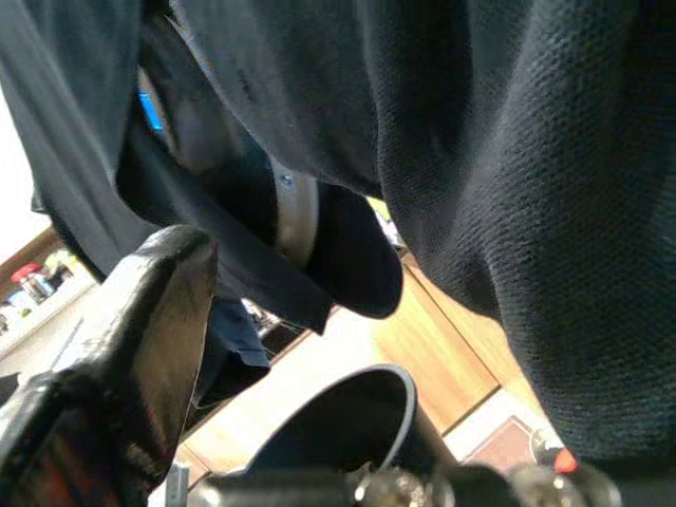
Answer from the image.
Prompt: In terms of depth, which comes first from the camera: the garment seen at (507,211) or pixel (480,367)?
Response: the garment seen at (507,211)

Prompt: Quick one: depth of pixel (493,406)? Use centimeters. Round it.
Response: about 100 centimeters

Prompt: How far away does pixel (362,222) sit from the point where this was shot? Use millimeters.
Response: about 386 millimeters

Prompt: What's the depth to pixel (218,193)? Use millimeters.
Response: about 348 millimeters

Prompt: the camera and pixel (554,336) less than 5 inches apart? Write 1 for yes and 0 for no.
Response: 1

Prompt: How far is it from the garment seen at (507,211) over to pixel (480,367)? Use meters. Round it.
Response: about 1.05 meters

